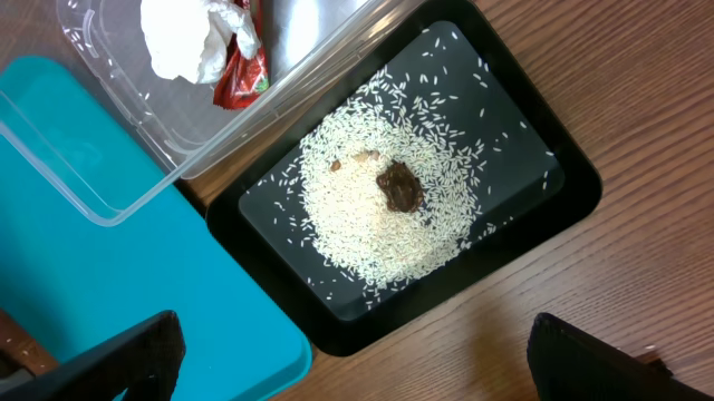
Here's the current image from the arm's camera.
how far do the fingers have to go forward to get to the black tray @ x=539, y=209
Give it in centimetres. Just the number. 19.6
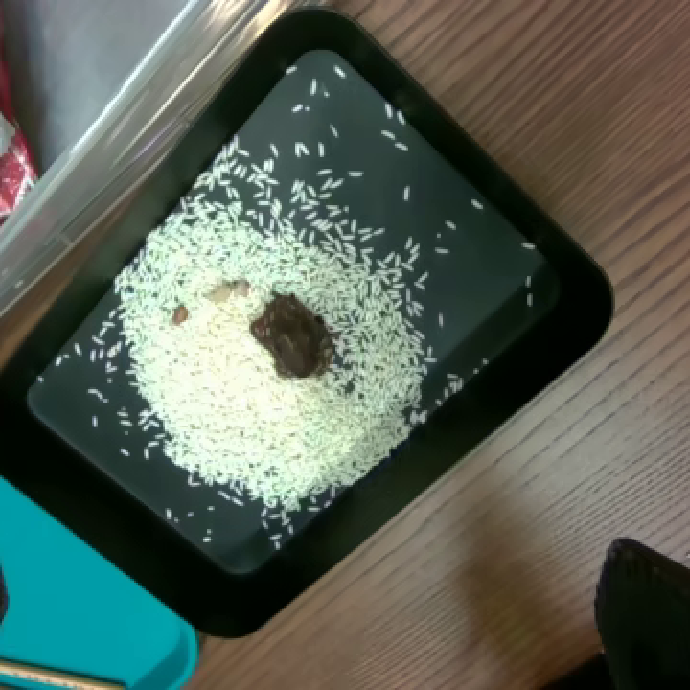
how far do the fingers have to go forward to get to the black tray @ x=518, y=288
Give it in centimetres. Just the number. 21.3
